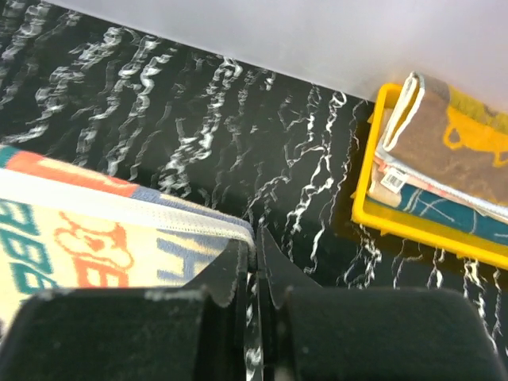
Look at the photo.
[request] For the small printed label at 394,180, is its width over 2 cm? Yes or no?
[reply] Yes
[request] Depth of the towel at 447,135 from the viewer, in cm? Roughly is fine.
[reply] Roughly 43 cm from the viewpoint.
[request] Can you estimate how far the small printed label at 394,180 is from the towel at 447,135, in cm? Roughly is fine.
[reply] It's about 9 cm.
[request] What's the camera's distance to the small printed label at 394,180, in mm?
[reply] The depth is 465 mm.
